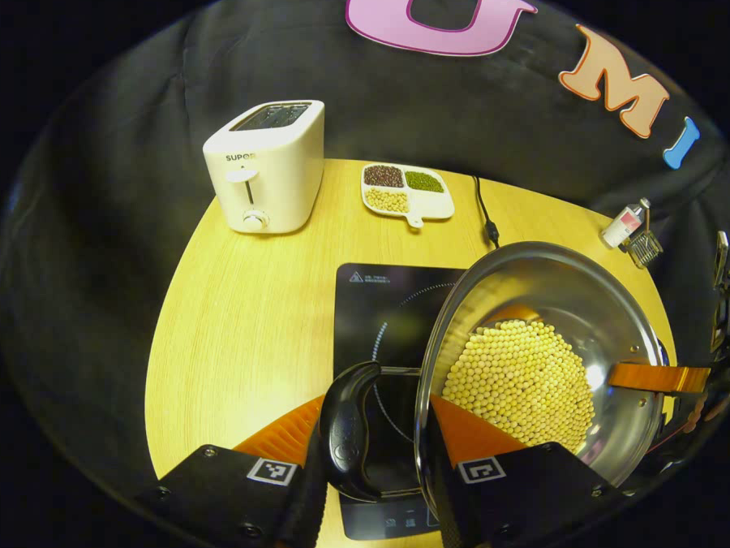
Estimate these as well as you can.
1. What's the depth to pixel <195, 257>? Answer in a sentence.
The distance from the camera to pixel <195, 257> is 0.313 meters.
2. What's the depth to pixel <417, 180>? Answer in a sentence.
The distance from the camera to pixel <417, 180> is 0.430 meters.
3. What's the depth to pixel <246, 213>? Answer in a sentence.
The distance from the camera to pixel <246, 213> is 0.300 meters.
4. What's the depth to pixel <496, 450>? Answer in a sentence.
The distance from the camera to pixel <496, 450> is 0.064 meters.
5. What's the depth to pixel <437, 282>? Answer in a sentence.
The distance from the camera to pixel <437, 282> is 0.259 meters.
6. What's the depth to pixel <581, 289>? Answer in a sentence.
The distance from the camera to pixel <581, 289> is 0.173 meters.
